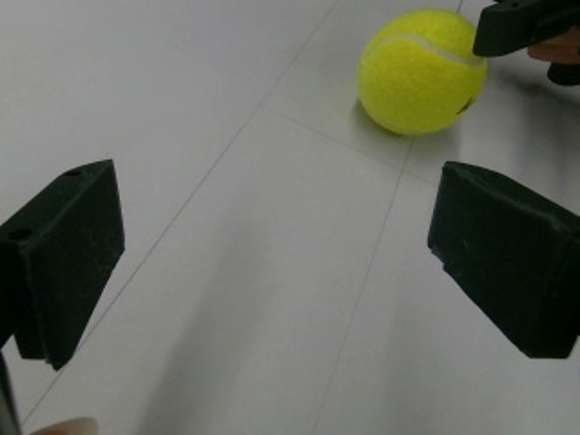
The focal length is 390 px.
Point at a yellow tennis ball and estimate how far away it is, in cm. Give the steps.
Position in the image: (421, 69)
Edges: (380, 30), (461, 111)
Apparent size = sqrt((461 - 380)^2 + (111 - 30)^2) = 115 px
True size ≈ 6.0 cm
Distance = focal length * true size / apparent size = 390 * 6.0 / 115 = 20.3 cm
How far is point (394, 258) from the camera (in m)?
0.191
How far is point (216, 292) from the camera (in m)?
0.167
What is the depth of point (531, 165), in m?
0.248
